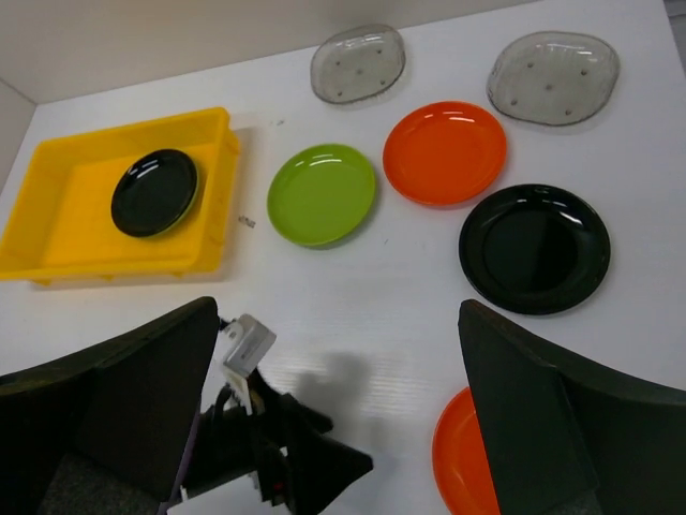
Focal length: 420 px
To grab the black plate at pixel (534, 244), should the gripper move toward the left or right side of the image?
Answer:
right
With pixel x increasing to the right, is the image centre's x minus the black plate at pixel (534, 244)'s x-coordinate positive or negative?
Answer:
negative
